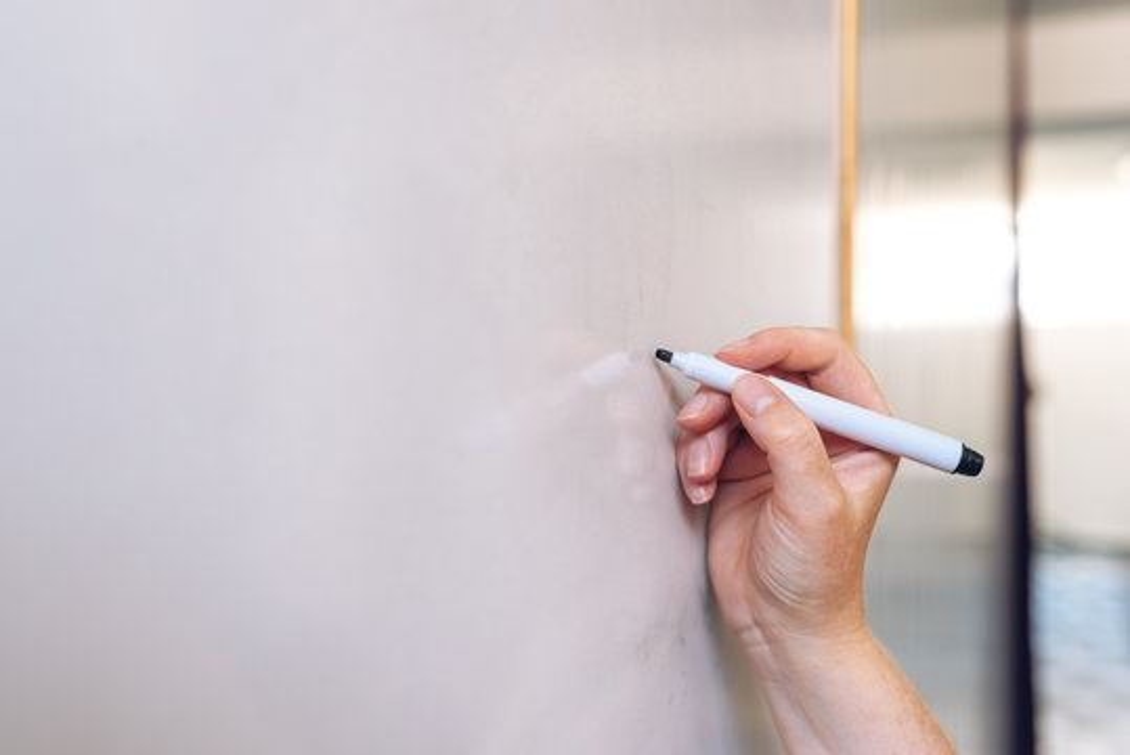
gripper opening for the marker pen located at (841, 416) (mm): 12
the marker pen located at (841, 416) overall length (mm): 128
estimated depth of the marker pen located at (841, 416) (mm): 461
